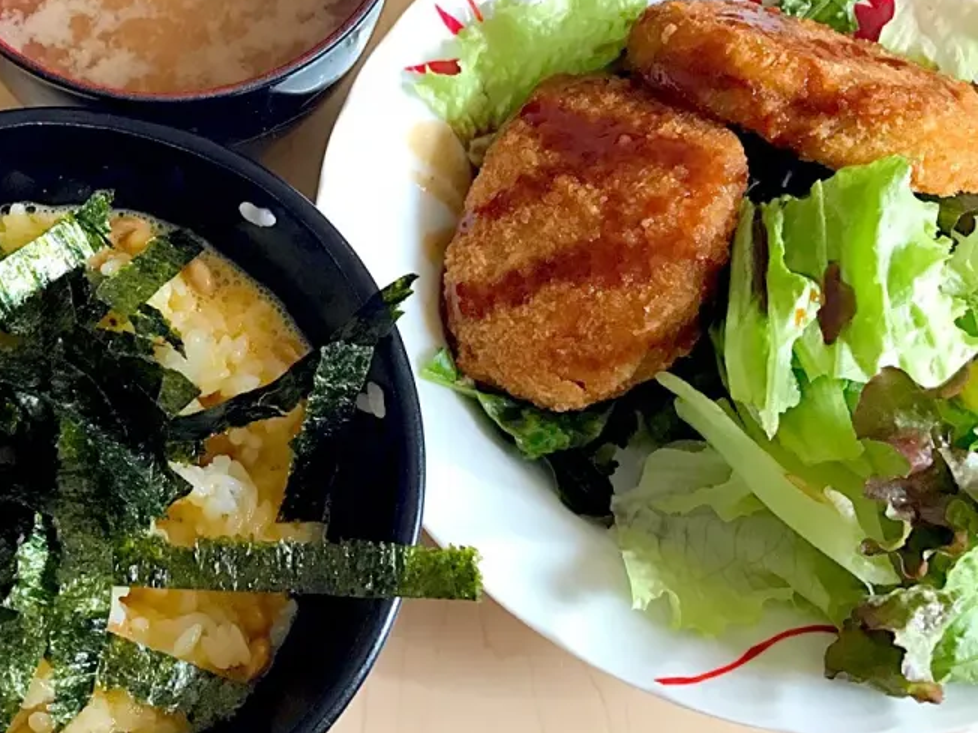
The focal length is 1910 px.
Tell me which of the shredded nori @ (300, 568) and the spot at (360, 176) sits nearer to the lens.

The shredded nori @ (300, 568).

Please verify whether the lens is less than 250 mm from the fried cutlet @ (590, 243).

No.

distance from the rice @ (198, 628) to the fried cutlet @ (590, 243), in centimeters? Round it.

~11 cm.

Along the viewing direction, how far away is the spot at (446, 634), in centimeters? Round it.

~40 cm.

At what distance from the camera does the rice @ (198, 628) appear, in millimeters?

~365 mm.

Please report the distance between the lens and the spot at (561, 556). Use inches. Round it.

~15 in.

